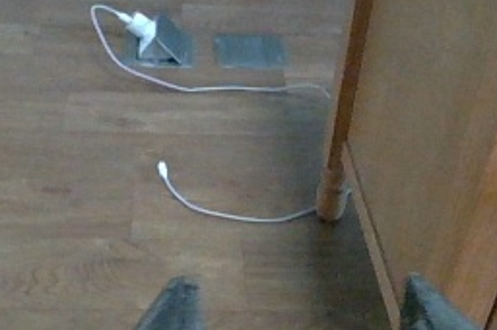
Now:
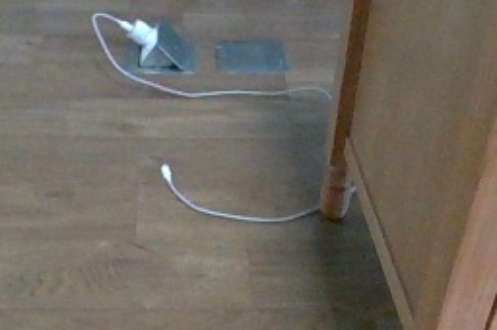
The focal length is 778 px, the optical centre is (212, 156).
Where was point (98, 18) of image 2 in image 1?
[96, 9]
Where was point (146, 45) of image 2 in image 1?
[144, 37]
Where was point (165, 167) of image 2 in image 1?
[162, 164]
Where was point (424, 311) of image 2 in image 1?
hidden
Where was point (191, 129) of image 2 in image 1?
[188, 125]
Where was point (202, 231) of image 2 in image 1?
[198, 231]
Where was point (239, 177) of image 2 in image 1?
[236, 176]
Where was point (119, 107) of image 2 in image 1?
[116, 102]
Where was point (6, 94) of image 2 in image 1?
[3, 86]
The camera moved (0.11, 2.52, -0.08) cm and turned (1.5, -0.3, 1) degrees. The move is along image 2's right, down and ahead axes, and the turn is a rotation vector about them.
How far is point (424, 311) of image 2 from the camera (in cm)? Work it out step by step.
Same point in image 1: hidden, so can't triangulate
Depth: about 57.0 cm
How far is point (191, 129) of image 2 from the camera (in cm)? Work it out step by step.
Same point in image 1: (188, 125)
Lens distortion: small
Without the rotation = (188, 125) rotated by (-1.5, 0.3, -1) degrees = (192, 146)
Parallax in y = 146 - 129 = 17 px
Pixels from centre = 146 - 156 = -10 px
Depth = (focal length * move down - pixels from centre * move ahead) / parallax = (778 * 2.52 - (-10) * (-0.08)) / 17 = (1960.56 - 0.8) / 17 = 1959.76 / 17 = 115.3 cm
